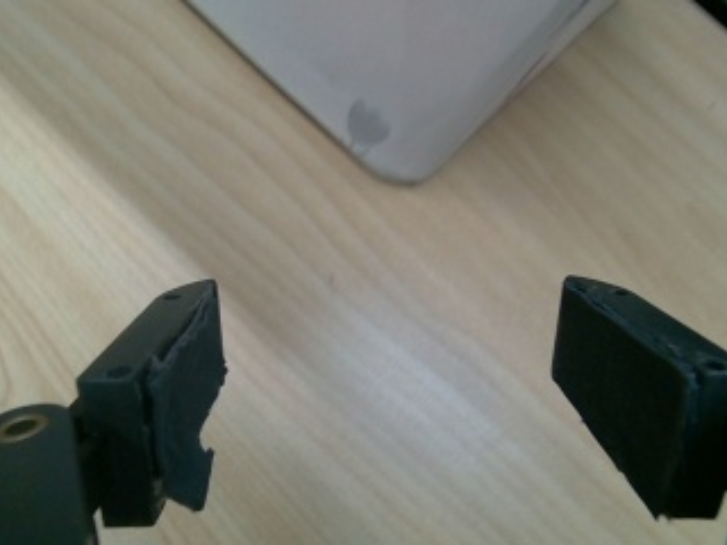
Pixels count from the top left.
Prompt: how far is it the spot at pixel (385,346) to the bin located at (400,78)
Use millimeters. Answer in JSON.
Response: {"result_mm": 95}

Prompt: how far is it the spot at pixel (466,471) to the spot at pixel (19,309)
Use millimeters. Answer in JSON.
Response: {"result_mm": 157}

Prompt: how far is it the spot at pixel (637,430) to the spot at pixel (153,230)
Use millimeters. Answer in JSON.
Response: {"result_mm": 155}

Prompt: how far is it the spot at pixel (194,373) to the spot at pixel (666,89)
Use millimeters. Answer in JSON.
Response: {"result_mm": 342}

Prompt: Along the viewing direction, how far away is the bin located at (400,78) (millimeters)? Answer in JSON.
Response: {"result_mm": 169}

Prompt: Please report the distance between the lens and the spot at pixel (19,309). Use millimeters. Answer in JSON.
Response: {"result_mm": 148}

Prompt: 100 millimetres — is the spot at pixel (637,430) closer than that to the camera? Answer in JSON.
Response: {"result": true}

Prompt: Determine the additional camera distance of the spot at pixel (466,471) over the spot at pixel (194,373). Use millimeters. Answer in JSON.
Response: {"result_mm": 93}

